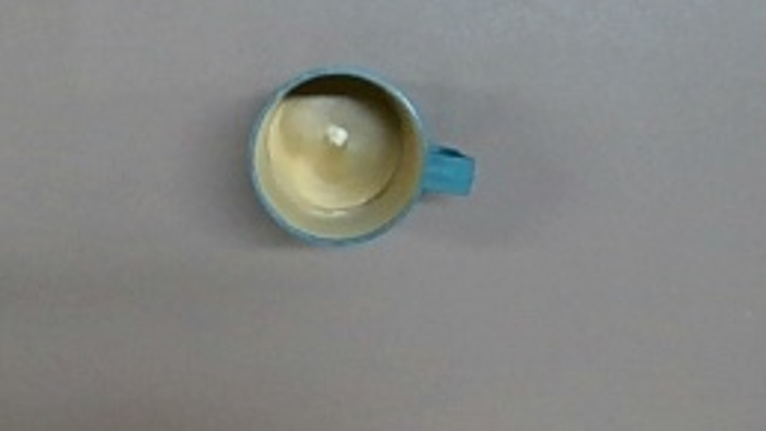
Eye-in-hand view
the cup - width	9.6 centimetres
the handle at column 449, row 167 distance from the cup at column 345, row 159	5.7 centimetres
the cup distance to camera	61.9 centimetres
